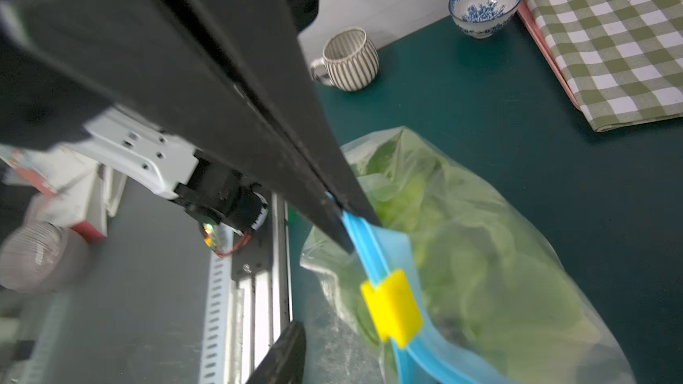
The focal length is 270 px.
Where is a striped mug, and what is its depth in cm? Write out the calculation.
Position in the image: (349, 58)
Edges: (325, 44), (373, 80)
Size in pixels = √((373 - 325)² + (80 - 44)²) = 60 px
True size ≈ 11.6 cm
Distance from the camera = focal length × true size / size in pixels = 270 × 11.6 / 60 = 52.2 cm
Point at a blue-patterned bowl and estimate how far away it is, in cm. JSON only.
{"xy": [485, 5], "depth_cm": 50.4}
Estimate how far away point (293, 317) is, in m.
0.382
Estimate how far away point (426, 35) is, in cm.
56.8
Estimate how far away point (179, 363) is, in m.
0.398
